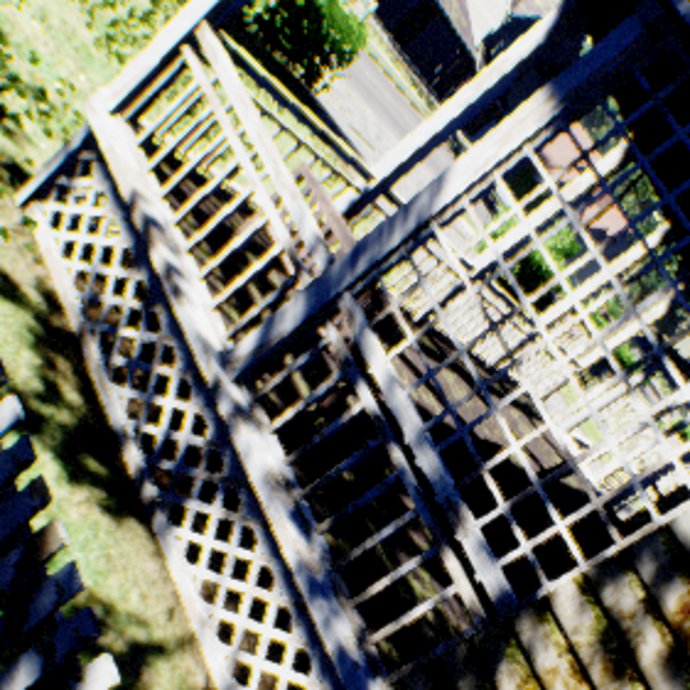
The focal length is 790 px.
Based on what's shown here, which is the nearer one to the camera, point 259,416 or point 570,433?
point 259,416

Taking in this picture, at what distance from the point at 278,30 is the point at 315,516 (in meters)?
15.1

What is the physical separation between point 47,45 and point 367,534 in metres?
6.71

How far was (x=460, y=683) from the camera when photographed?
159 inches

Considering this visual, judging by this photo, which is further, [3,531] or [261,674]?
[261,674]

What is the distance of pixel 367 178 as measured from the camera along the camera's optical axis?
846 centimetres

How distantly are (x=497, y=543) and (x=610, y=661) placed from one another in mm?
4314

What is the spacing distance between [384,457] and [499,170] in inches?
117

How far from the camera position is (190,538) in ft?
17.9

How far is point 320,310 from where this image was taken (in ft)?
17.3

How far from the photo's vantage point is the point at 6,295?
620cm

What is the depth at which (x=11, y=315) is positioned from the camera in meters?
6.09

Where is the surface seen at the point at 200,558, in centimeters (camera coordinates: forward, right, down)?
(578, -104, 159)

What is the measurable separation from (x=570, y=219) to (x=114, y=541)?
11.4ft

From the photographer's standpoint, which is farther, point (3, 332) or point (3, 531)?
point (3, 332)

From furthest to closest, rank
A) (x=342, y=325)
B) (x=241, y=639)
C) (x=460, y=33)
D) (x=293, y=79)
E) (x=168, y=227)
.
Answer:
1. (x=460, y=33)
2. (x=293, y=79)
3. (x=342, y=325)
4. (x=168, y=227)
5. (x=241, y=639)

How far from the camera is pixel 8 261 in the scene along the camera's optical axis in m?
6.51

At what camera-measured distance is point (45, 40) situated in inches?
385

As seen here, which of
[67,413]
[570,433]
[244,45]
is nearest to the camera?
[67,413]

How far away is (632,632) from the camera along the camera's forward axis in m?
3.62

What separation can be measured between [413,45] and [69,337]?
176 feet

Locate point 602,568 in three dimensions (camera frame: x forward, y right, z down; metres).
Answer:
(3.80, 1.34, 1.15)

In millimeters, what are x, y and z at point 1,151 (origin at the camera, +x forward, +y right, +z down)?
(7513, -2727, -1457)
